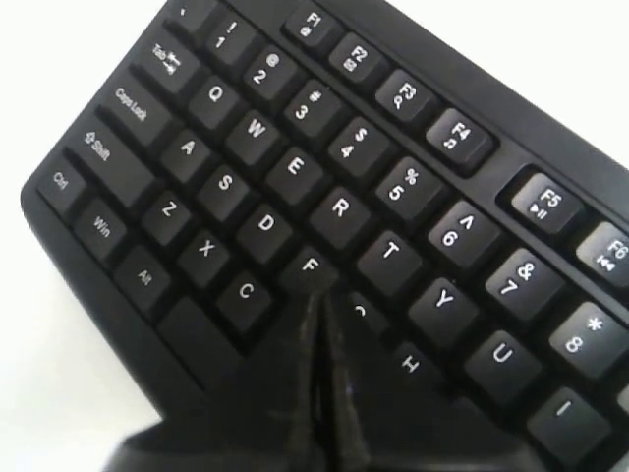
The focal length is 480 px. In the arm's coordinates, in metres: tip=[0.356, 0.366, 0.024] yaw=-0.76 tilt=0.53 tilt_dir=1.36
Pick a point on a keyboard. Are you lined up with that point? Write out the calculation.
Keyboard: pixel (273, 149)
Spot straight below the gripper: (336, 340)
Error right in the picture ≈ -0.022 m
Error up in the picture ≈ 0.056 m
Picture right, in the arm's axes = (cos(yaw), sin(yaw)) = (cos(-0.76), sin(-0.76)) = (0.725, -0.689)
Picture up, in the arm's axes = (-sin(yaw), cos(yaw)) = (0.689, 0.725)
Move = error right × picture right + error up × picture up = -0.022 × (0.725, -0.689) + 0.056 × (0.689, 0.725) = (0.023, 0.056) m
Goal = tip + move = (0.356, 0.366) + (0.023, 0.056) = (0.379, 0.422) m
Length of the move = √(0.023² + 0.056²) = 0.061 m
Lined up (within 0.02 m)? 0.061 ≥ 0.02, so no
